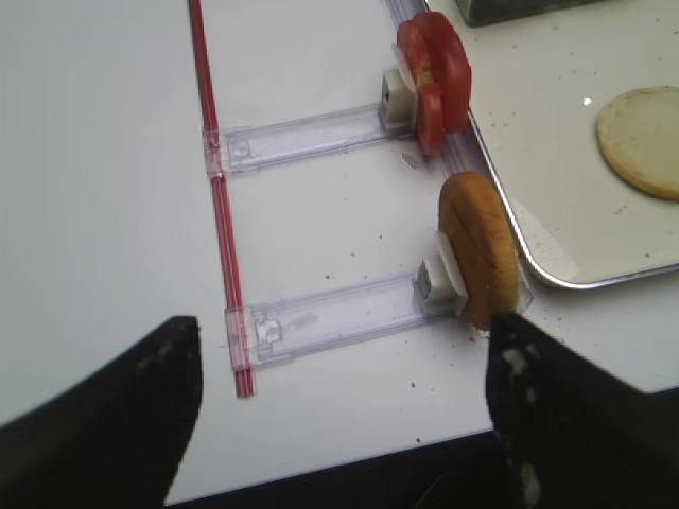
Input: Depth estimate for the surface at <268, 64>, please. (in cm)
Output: approximately 42.0 cm
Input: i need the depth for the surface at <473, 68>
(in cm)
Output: approximately 40.7 cm
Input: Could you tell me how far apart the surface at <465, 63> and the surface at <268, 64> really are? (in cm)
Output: approximately 16.9 cm
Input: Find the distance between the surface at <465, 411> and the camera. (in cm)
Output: approximately 30.3 cm
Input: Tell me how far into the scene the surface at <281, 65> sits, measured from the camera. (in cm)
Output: approximately 41.9 cm
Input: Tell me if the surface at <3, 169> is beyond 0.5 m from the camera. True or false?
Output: false
